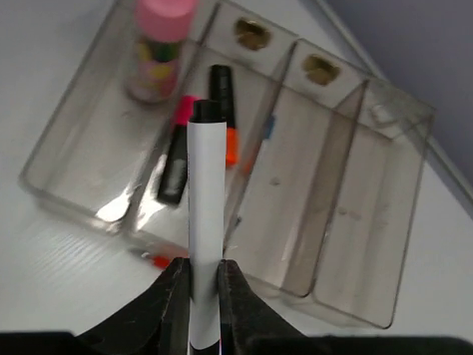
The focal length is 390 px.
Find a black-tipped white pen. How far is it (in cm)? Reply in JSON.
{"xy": [208, 126], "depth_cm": 11.9}
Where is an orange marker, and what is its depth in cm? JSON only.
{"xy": [221, 74], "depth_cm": 38.6}
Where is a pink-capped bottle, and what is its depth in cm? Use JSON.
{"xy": [168, 1], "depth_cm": 25.8}
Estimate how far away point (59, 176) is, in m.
0.336
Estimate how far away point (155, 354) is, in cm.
7.0
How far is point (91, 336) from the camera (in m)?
0.076
